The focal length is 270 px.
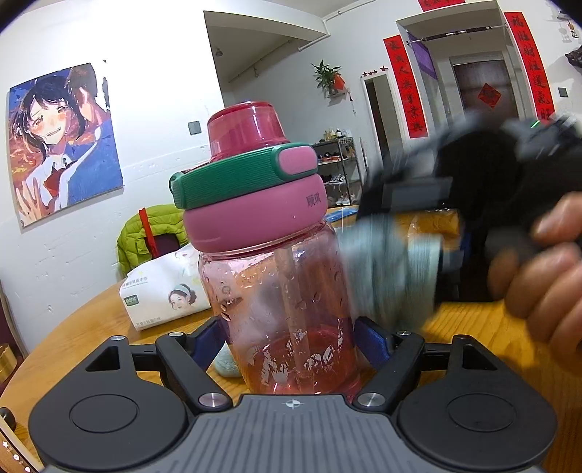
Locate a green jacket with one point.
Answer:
[156,230]

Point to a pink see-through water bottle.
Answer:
[287,291]

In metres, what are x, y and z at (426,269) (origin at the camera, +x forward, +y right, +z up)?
(0.134, 0.072, -0.007)

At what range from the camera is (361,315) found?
140mm

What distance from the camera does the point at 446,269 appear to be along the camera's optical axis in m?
0.135

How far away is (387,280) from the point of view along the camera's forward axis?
139 millimetres

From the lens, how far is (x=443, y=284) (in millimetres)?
137

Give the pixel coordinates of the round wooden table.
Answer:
(473,320)

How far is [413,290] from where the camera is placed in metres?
0.138

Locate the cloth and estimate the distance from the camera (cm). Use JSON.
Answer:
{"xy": [393, 266], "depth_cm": 13.8}

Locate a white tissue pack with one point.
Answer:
(164,291)

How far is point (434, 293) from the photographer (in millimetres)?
137

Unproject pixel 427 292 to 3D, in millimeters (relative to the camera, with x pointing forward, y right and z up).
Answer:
(136, 74, -20)

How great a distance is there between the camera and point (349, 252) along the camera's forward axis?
0.461ft

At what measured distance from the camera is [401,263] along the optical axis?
0.452 feet
